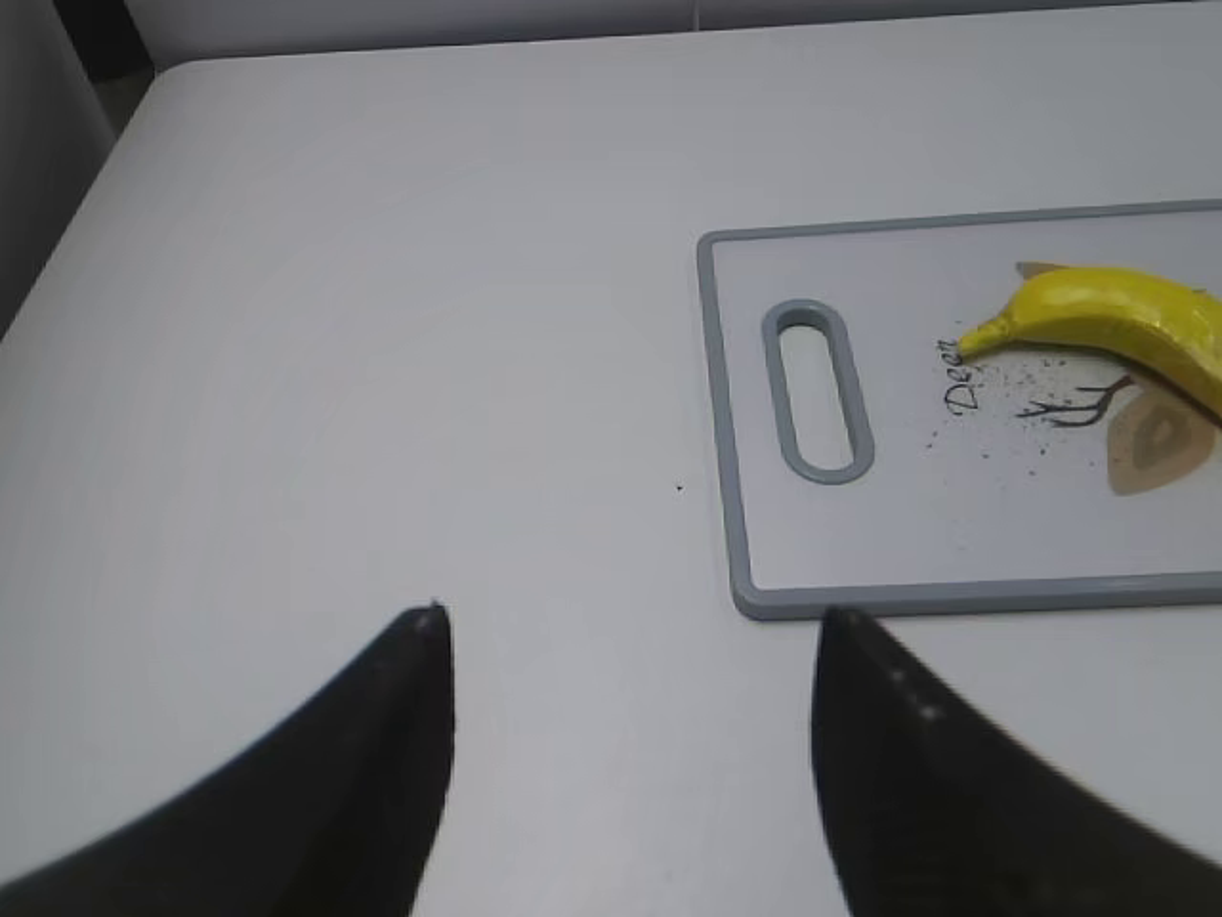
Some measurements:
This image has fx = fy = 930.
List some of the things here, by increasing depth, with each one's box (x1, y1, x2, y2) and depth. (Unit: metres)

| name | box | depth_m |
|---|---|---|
| gray cutting board | [697, 203, 1222, 619] | 0.390 |
| yellow banana | [959, 266, 1222, 416] | 0.404 |

